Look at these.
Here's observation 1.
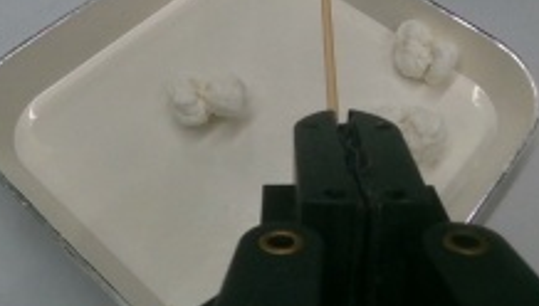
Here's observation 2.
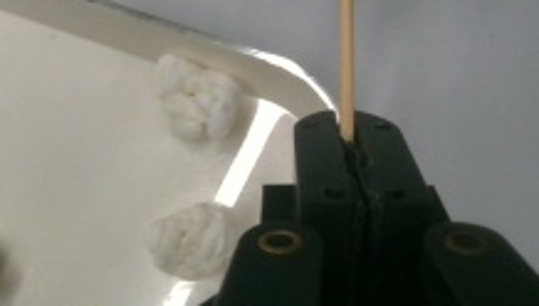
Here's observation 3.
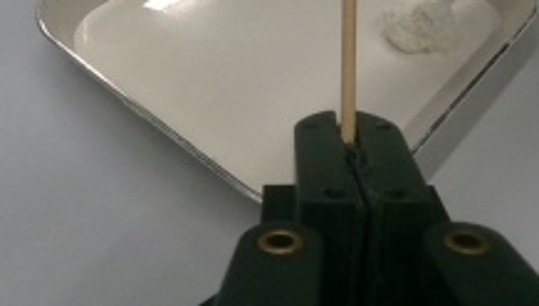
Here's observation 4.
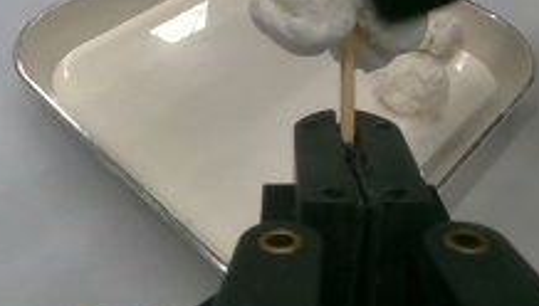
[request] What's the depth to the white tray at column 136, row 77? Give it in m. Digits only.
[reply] 0.204
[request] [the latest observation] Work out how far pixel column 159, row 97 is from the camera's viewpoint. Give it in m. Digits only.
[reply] 0.199
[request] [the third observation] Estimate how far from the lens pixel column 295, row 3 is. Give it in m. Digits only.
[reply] 0.222
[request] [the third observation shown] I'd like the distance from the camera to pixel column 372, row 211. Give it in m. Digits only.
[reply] 0.077
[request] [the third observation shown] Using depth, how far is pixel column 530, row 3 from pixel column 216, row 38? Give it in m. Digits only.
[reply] 0.121
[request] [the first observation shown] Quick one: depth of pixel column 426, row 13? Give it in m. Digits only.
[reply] 0.200
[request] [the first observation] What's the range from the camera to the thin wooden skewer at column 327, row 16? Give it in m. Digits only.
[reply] 0.213
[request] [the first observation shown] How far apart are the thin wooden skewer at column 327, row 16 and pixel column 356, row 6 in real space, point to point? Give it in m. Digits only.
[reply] 0.015
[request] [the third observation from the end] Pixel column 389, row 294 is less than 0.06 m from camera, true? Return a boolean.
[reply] false
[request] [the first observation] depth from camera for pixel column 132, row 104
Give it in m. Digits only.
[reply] 0.194
